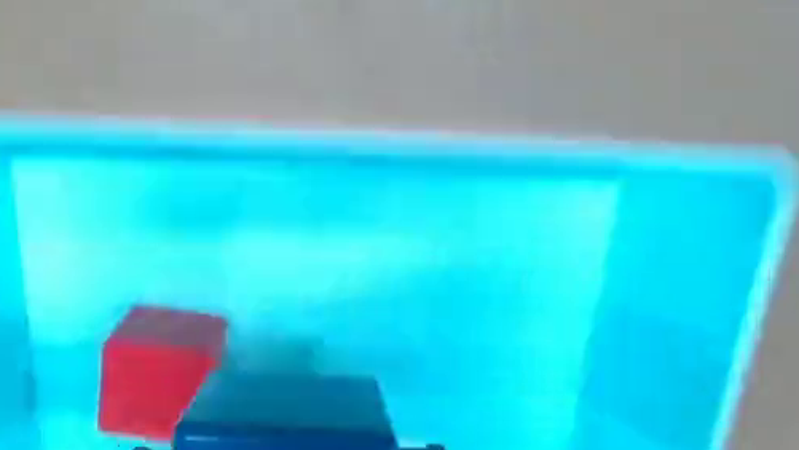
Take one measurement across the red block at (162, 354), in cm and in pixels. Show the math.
Actual span ≈ 6.2 cm
Endpoints: (151, 437), (169, 309)
Span in the image = sqrt((169 - 151)^2 + (437 - 309)^2) = 129 px
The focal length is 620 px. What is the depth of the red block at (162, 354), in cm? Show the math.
Distance from the camera = focal length * actual span / span in the image = 620 * 6.2 / 129 = 29.8 cm
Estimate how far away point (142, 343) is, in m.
0.275
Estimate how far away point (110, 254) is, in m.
0.309
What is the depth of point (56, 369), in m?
0.328
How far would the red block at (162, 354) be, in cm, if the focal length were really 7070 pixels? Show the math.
Distance from the camera = focal length * actual span / span in the image = 7070 * 6.2 / 129 = 339.8 cm
